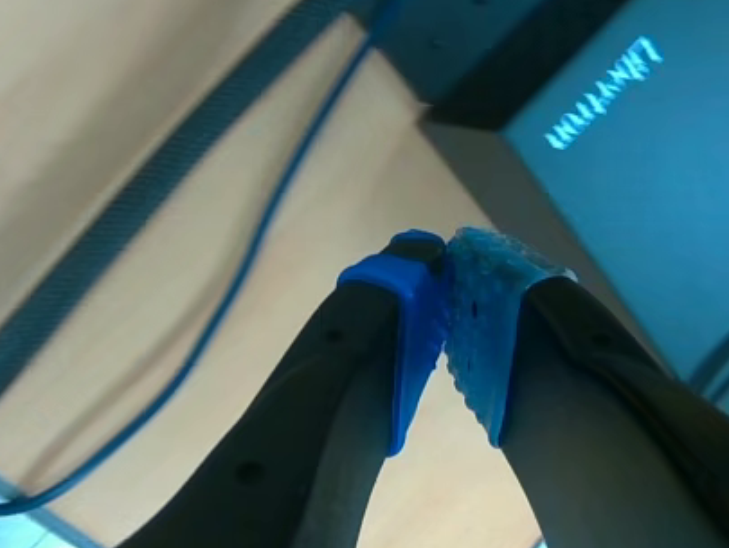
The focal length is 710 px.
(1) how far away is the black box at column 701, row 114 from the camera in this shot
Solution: 0.281 m.
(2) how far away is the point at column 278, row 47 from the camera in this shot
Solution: 0.260 m.
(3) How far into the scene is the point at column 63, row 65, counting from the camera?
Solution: 0.266 m.
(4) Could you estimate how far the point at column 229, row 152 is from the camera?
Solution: 0.295 m.
